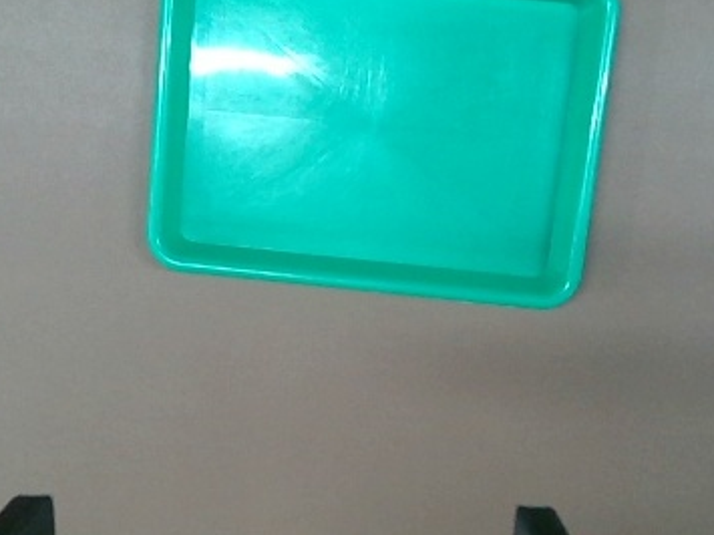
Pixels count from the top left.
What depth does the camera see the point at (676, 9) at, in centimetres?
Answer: 59.2cm
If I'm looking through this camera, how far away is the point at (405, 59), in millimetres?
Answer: 601mm
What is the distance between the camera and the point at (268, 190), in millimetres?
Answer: 620mm
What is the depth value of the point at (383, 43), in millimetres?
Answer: 599mm
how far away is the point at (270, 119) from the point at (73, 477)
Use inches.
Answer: 13.8in
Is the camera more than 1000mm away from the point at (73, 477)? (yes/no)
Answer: no
